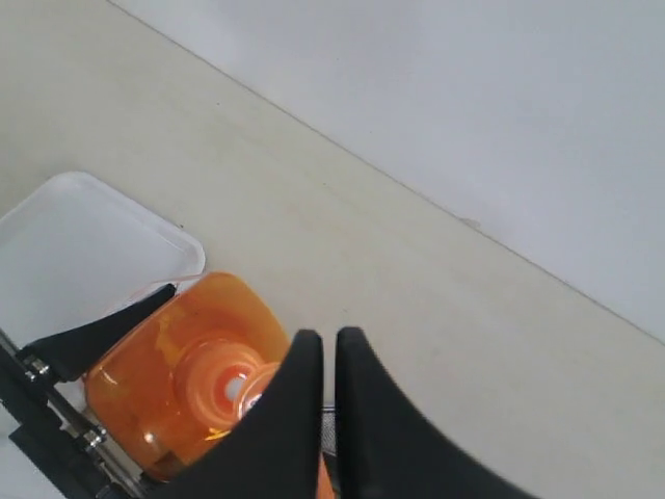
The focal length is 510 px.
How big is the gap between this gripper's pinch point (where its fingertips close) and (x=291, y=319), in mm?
347

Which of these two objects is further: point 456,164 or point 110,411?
point 456,164

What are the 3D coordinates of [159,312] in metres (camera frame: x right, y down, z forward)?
(-0.096, 0.047, 0.287)

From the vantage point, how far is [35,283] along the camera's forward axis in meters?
0.472

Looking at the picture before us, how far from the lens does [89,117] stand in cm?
59.1

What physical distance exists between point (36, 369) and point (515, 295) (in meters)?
0.386

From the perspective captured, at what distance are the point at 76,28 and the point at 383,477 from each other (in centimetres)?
76.7

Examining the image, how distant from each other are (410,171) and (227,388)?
0.329 meters

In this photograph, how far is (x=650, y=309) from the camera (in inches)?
17.54

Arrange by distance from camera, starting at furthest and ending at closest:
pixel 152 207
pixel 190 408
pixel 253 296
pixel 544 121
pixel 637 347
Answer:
pixel 152 207 > pixel 637 347 > pixel 544 121 > pixel 253 296 > pixel 190 408

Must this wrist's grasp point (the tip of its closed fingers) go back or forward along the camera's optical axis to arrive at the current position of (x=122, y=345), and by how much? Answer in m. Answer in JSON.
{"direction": "forward", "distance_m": 0.161}

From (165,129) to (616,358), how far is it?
50.8 cm

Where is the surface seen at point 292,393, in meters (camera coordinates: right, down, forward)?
(-0.006, 0.028, 0.086)

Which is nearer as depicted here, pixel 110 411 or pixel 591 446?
pixel 110 411

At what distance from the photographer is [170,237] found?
500 millimetres

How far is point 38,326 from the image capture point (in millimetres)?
449

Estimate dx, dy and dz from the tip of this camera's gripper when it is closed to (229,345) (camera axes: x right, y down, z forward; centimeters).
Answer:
(-5.4, 3.1, 15.4)

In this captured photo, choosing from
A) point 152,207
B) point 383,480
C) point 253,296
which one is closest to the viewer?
point 383,480

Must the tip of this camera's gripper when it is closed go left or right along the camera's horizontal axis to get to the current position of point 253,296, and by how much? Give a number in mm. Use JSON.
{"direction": "left", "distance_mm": 46}

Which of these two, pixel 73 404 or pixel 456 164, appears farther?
pixel 456 164

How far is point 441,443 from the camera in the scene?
7.3 cm

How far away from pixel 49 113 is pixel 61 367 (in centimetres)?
41.5

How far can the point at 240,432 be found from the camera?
7.5 centimetres

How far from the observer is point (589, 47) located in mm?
319

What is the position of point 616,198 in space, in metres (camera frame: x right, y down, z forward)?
(0.216, -0.023, 0.390)

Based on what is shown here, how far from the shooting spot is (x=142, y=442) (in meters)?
0.276

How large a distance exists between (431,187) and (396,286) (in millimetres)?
112
